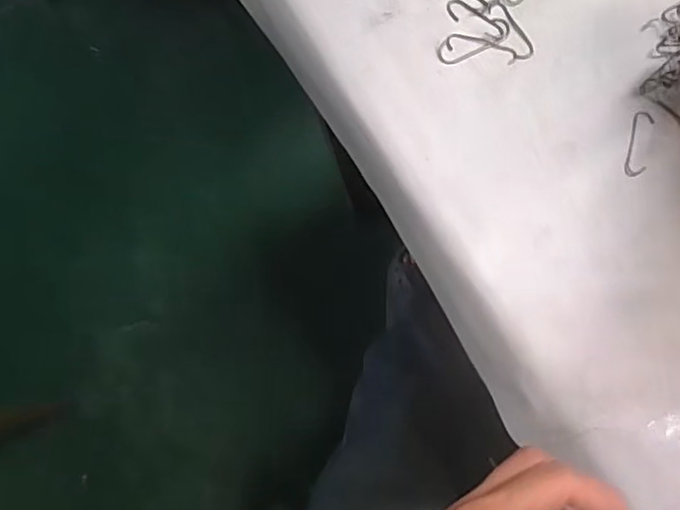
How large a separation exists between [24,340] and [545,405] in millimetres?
1652

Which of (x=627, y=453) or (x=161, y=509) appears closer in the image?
(x=627, y=453)

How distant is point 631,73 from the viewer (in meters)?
0.353

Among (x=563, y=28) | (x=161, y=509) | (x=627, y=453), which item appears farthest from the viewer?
(x=161, y=509)

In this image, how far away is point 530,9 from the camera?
367 millimetres

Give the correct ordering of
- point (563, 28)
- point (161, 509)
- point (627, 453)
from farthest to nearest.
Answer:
point (161, 509), point (563, 28), point (627, 453)

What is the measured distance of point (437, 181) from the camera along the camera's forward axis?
358mm

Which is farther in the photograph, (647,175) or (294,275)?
(294,275)

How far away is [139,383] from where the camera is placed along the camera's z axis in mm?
1243

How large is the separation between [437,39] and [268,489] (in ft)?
3.671

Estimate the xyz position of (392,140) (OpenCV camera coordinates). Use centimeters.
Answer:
(3.4, -7.1, 36.3)

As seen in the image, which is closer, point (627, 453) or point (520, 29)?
point (627, 453)

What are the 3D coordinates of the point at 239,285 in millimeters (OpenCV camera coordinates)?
(-211, 64, 1322)

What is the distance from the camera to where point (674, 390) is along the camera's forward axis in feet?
1.088

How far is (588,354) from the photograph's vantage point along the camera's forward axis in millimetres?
336

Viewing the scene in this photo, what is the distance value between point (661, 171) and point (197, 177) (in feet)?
3.455

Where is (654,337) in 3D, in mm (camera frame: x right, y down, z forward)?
(187, 49, 337)

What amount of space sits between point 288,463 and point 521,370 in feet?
3.477

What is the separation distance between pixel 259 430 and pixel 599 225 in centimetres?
107.5

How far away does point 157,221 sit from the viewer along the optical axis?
4.104ft

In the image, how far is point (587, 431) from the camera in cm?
32.9

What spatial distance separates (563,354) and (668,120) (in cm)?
16.0

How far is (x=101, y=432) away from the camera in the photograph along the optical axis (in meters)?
1.225
